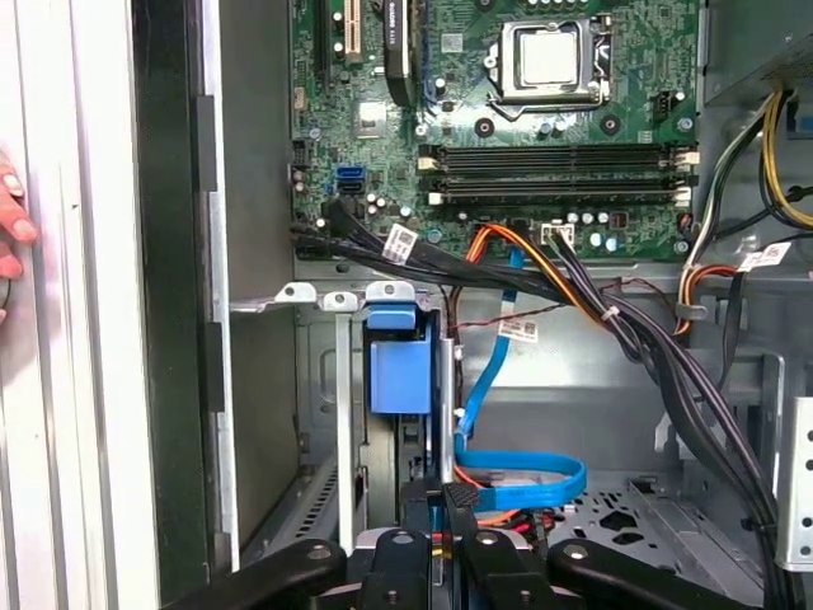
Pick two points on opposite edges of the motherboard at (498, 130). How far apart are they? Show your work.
True span ≈ 24.3 cm
Endpoints: (292, 130), (694, 130)
Span in pixels = 694 - 292 = 402 px
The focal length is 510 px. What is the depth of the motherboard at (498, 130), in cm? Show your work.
Depth = focal length × true span / span in pixels = 510 × 24.3 / 402 = 30.8 cm
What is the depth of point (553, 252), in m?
0.292
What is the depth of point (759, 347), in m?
0.239
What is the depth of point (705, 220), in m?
0.294
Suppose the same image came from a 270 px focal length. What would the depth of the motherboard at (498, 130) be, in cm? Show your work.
Depth = focal length × true span / span in pixels = 270 × 24.3 / 402 = 16.3 cm
